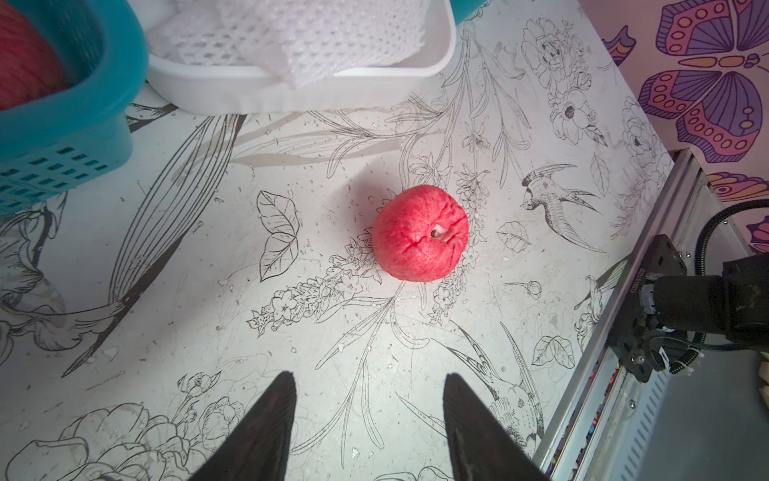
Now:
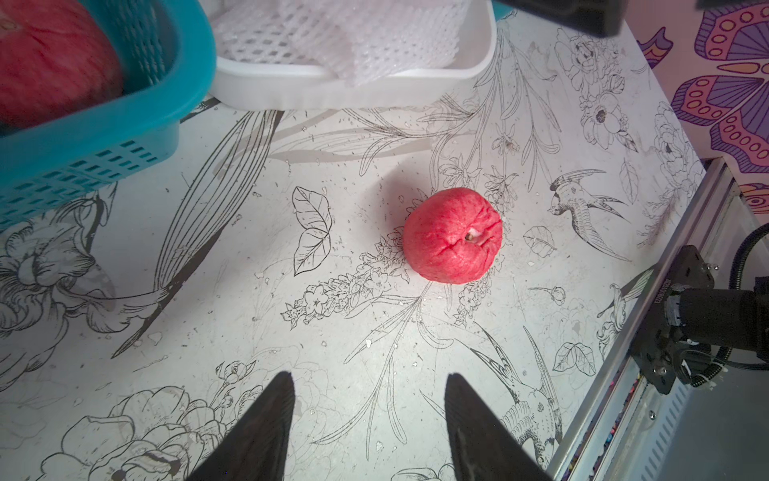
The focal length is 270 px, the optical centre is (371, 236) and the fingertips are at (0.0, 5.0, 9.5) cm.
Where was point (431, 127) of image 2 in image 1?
[400, 127]
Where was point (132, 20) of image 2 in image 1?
[72, 25]
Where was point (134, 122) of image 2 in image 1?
[61, 124]
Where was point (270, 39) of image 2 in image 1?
[221, 42]
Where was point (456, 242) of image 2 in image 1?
[420, 240]
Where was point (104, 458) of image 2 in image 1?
out of view
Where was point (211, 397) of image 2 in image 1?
[173, 412]
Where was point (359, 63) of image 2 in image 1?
[293, 61]
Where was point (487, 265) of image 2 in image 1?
[454, 262]
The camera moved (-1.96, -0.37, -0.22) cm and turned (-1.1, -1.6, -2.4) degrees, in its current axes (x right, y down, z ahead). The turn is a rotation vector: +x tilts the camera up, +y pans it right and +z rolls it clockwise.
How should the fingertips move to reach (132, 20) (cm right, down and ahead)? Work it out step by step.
Match in image 1: (72, 25)
Lens distortion: small
Without the rotation = (72, 25) rotated by (1.1, 1.6, 2.4) degrees = (93, 11)
Parallax in x = 93 - 132 = -39 px
Pixels from centre = 93 - 371 = -278 px
Depth = (focal length · move right - pixels from centre · move ahead) / parallax = (270 · (-1.96) - (-278) · (-0.22)) / (-39) = (-529.2 - 61.16) / (-39) = -590.36 / (-39) = 15.1 cm
Right of the camera ≈ -13.4 cm
Down from the camera ≈ -11.4 cm
Offset = (right, down, depth) - fingertips = (-13.4, -11.4, 15.1) - (0.0, 5.0, 9.5) = (-13.4, -16.4, 5.6) cm
Is that point where the fingertips would close? no
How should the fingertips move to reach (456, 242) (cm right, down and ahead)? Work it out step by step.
Match in image 1: (420, 240)
Lens distortion: small
Without the rotation = (420, 240) rotated by (1.1, 1.6, 2.4) degrees = (428, 237)
Parallax in x = 428 - 456 = -28 px
Pixels from centre = 428 - 371 = 57 px
Depth = (focal length · move right - pixels from centre · move ahead) / parallax = (270 · (-1.96) - 57 · (-0.22)) / (-28) = (-529.2 - (-12.54)) / (-28) = -516.66 / (-28) = 18.5 cm
Right of the camera = (x - centre x) · depth / focal length = (456 - 371) · 18.5 / 270 = 5.8 cm
Down from the camera = (y - centre y) · depth / focal length = (242 - 236) · 18.5 / 270 = 0.4 cm
Offset = (right, down, depth) - fingertips = (5.8, 0.4, 18.5) - (0.0, 5.0, 9.5) = (5.8, -4.6, 9.0) cm
Is that point where the fingertips would close? no
